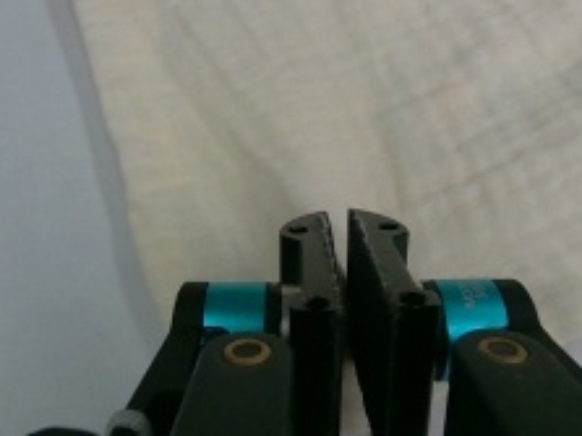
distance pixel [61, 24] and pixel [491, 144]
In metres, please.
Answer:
Roughly 0.112 m.
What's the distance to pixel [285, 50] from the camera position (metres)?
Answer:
0.143 m or so.
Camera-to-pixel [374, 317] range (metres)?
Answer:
Somewhere near 0.082 m.
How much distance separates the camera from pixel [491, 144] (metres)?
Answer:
Looks like 0.132 m.
